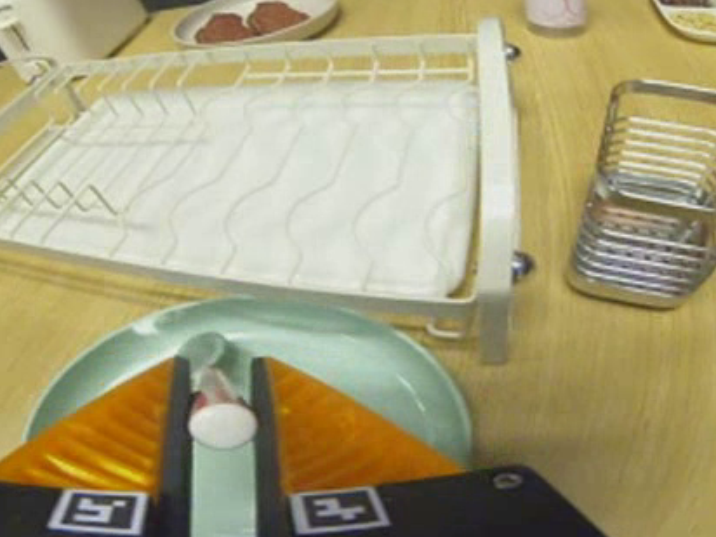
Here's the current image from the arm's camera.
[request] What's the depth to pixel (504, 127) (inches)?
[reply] That's 8.0 inches.
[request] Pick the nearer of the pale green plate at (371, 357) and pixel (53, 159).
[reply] Looks like the pale green plate at (371, 357).
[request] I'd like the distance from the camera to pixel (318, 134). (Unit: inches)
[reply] About 16.5 inches.
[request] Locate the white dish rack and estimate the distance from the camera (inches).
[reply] (256, 176), 15.8 inches
